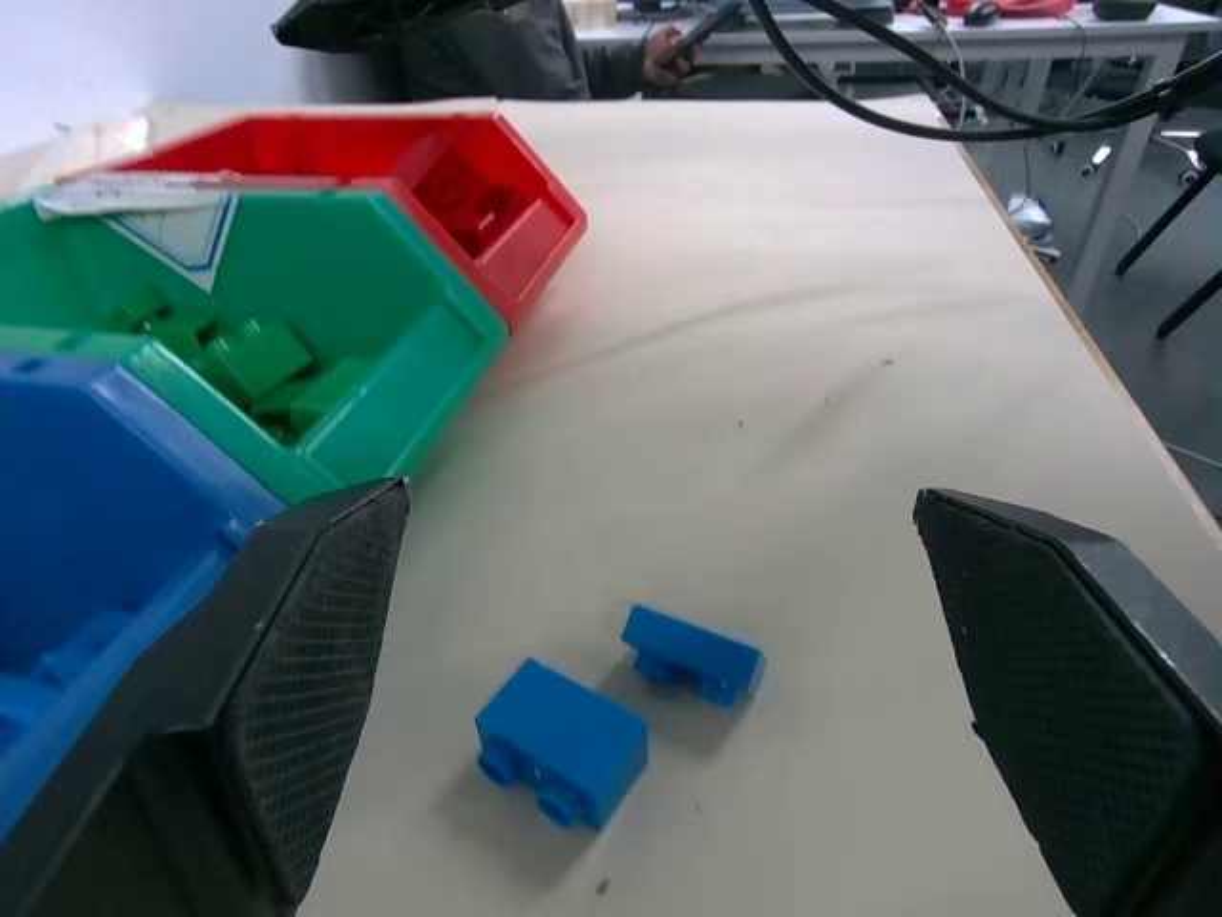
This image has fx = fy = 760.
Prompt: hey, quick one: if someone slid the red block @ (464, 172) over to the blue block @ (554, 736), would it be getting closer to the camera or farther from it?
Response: closer

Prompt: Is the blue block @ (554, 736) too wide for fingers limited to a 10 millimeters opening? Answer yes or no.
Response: Yes.

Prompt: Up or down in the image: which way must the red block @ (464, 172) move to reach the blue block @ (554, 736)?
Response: down

